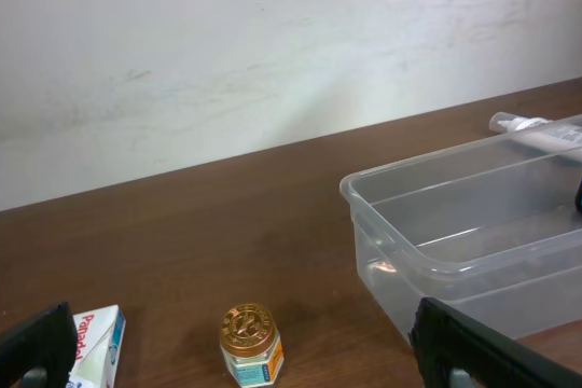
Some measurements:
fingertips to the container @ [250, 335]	Right by 2 millimetres / down by 117 millimetres / forward by 99 millimetres.
